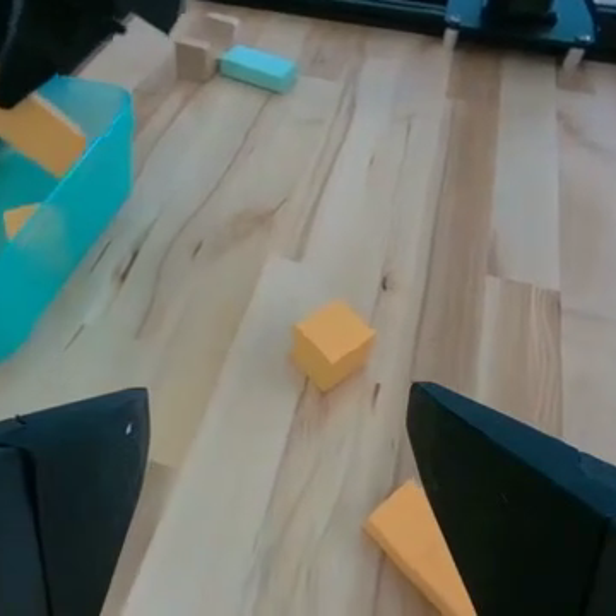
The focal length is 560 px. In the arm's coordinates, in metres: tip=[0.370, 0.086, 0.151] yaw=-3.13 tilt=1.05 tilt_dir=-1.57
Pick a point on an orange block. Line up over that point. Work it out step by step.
Orange block: pixel (420, 539)
Going straight down, the gripper lands at: (250, 605)
Gap right in the picture ≈ 0.072 m
Gap up in the picture ≈ 0.022 m
Picture right, in the arm's axes = (cos(yaw), sin(yaw)) = (cos(-3.13), sin(-3.13)) = (-1.000, -0.012)
Picture up, in the arm's axes = (-sin(yaw), cos(yaw)) = (0.012, -1.000)
Move = gap right * picture right + gap up * picture up = 0.072 * (-1.000, -0.012) + 0.022 * (0.012, -1.000) = (-0.072, -0.023) m
Goal = tip + move = (0.370, 0.086) + (-0.072, -0.023) = (0.298, 0.063) m
Distance to move = sqrt((-0.072)^2 + (-0.023)^2) = 0.076 m
Already lined up (within 0.02 m)? 0.076 >= 0.02, so no
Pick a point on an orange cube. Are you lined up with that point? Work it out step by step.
Orange cube: pixel (334, 339)
Going straight down, the gripper lands at: (250, 605)
Gap right in the picture ≈ 0.043 m
Gap up in the picture ≈ 0.115 m
Picture right, in the arm's axes = (cos(yaw), sin(yaw)) = (cos(-3.13), sin(-3.13)) = (-1.000, -0.012)
Picture up, in the arm's axes = (-sin(yaw), cos(yaw)) = (0.012, -1.000)
Move = gap right * picture right + gap up * picture up = 0.043 * (-1.000, -0.012) + 0.115 * (0.012, -1.000) = (-0.042, -0.116) m
Goal = tip + move = (0.370, 0.086) + (-0.042, -0.116) = (0.328, -0.030) m
Distance to move = sqrt((-0.042)^2 + (-0.116)^2) = 0.123 m
Lined up (within 0.02 m)? 0.123 >= 0.02, so no
